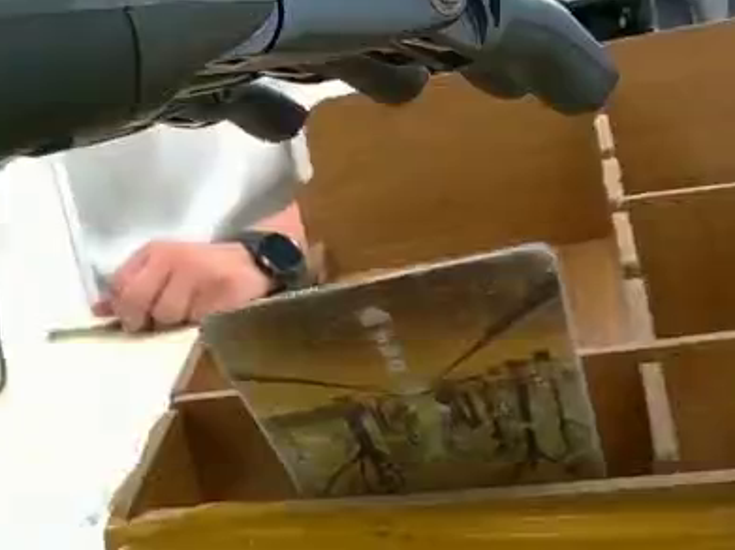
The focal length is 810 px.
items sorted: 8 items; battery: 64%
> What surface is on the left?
A pale, washed-out tabletop
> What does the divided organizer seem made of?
It seems to be made of wood.
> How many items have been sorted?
8 items
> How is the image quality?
It is somewhat blurry, with the left side overexposed.
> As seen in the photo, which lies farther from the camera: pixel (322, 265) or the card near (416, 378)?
pixel (322, 265)
